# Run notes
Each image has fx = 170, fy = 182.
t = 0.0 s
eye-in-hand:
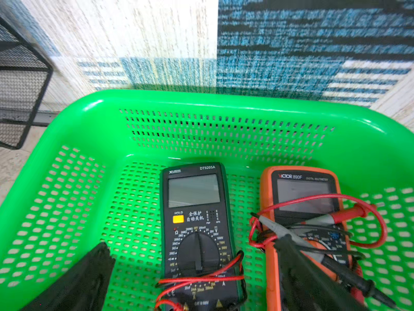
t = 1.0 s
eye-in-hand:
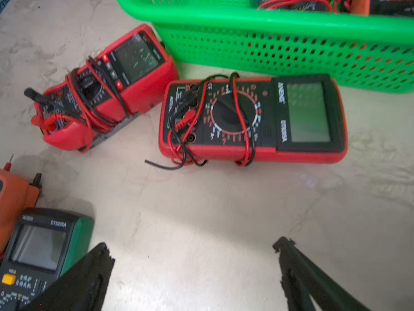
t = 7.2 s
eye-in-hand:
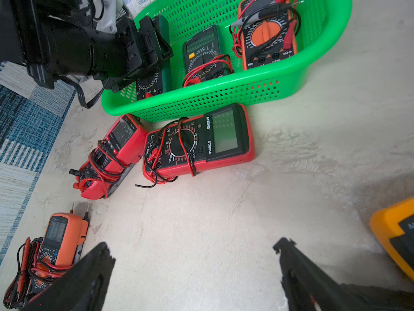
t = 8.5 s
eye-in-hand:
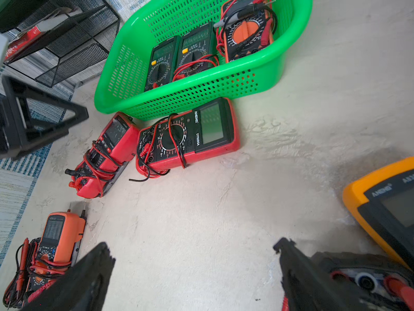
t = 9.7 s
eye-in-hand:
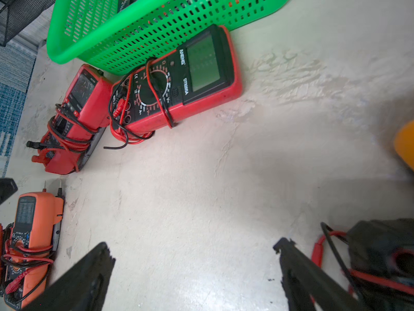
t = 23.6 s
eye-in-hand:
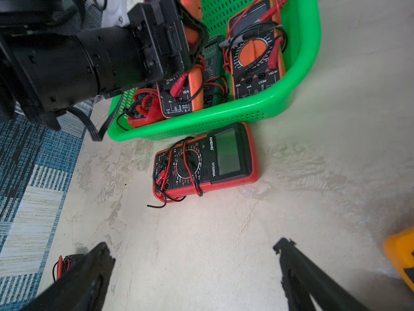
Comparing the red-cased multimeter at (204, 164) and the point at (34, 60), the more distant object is the red-cased multimeter at (204, 164).
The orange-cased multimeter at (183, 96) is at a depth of 250 millimeters.
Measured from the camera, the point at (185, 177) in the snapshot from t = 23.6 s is 287 millimeters away.
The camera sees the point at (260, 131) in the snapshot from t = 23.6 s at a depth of 284 millimeters.
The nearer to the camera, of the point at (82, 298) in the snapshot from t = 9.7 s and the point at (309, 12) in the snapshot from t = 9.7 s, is the point at (82, 298) in the snapshot from t = 9.7 s.
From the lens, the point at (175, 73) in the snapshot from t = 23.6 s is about 192 millimeters away.
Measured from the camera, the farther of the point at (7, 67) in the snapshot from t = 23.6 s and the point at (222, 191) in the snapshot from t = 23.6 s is the point at (222, 191) in the snapshot from t = 23.6 s.
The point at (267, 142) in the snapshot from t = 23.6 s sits 272 millimeters from the camera.
